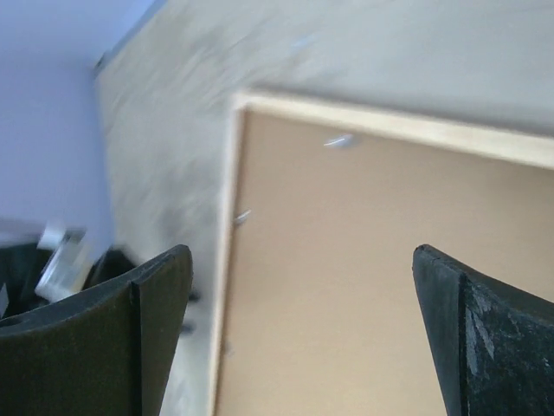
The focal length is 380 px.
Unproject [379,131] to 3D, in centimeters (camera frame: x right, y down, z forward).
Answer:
(7.6, -5.6, 27.3)

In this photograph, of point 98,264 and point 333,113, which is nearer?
point 333,113

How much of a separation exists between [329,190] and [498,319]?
238 mm

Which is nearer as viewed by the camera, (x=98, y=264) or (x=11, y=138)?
(x=98, y=264)

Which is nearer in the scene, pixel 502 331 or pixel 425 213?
pixel 502 331

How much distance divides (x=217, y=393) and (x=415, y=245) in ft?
1.189

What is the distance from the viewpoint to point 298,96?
1.092ft

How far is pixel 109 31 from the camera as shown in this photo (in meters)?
0.659

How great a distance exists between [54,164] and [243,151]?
504 mm

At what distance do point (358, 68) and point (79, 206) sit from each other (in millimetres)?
656

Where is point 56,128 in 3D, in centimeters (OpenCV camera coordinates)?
(-41.2, -14.9, 73.8)

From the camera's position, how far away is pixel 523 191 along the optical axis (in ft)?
0.666

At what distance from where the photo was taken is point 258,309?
0.408 m

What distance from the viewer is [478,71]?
216 mm

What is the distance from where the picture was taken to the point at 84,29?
64.8 centimetres

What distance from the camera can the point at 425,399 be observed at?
0.861 ft

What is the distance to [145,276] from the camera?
0.111 metres
